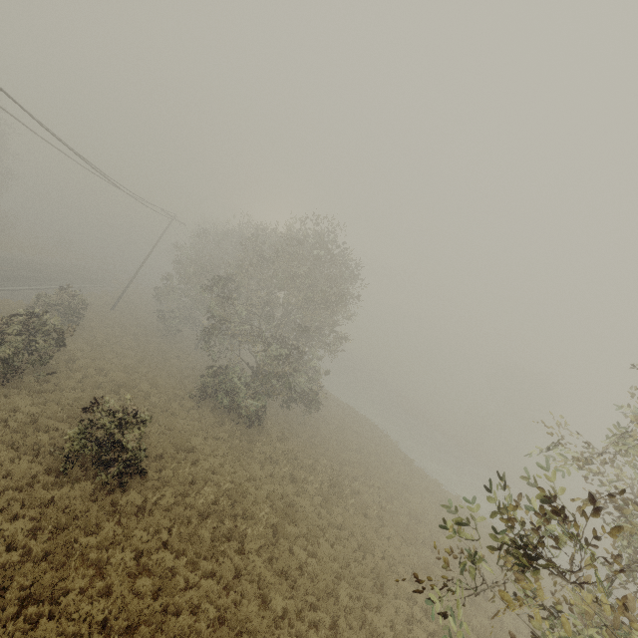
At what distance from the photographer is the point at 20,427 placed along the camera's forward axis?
463 inches

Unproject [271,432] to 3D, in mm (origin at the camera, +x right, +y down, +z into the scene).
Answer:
(-3184, 7609, 21453)

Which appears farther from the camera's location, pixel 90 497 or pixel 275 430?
pixel 275 430

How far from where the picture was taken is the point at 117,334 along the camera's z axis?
89.8 feet

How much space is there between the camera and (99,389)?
17781 mm

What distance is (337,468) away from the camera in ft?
68.8

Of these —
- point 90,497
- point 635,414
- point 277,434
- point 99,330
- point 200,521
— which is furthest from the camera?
point 99,330

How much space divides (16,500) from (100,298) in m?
31.2

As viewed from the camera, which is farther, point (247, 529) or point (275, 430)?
point (275, 430)

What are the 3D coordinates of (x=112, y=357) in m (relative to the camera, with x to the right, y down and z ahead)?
(-14.23, 2.64, 21.94)

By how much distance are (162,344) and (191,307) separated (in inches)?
232

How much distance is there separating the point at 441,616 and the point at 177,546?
9499 millimetres

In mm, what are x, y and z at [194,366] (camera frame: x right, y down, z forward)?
(-10584, 4038, 27203)

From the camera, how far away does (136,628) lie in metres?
7.81

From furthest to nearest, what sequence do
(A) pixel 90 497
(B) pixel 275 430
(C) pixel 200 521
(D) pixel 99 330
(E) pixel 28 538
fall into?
(D) pixel 99 330
(B) pixel 275 430
(C) pixel 200 521
(A) pixel 90 497
(E) pixel 28 538

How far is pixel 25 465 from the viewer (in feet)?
33.6

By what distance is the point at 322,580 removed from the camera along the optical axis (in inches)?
449

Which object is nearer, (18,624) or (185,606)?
(18,624)
